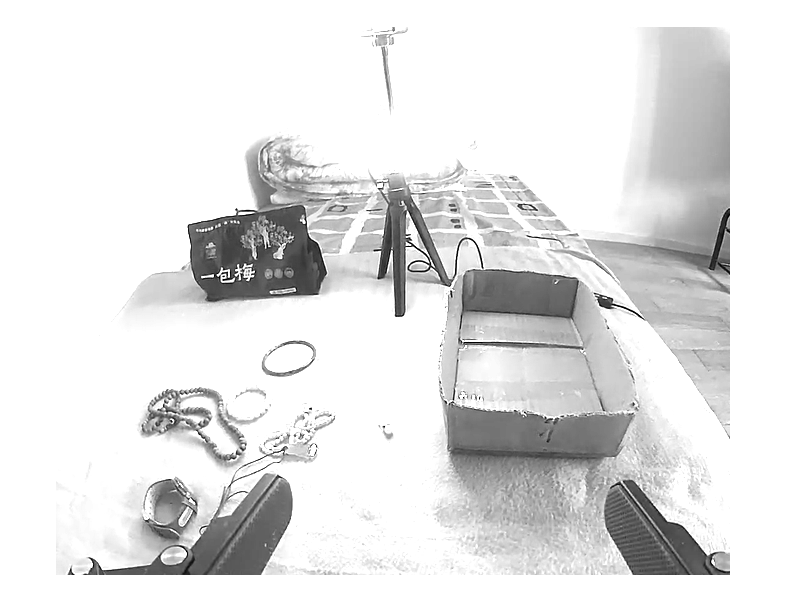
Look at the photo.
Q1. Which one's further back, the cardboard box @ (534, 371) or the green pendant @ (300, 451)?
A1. the cardboard box

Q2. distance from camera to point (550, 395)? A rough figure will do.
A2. 35 centimeters

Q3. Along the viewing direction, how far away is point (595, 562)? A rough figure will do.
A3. 20 centimeters

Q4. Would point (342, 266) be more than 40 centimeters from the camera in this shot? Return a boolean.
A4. true

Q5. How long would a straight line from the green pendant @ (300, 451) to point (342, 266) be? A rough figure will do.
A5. 43 centimeters

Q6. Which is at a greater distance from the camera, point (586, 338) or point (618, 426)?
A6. point (586, 338)

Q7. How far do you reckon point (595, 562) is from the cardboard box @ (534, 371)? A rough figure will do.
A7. 22 centimeters

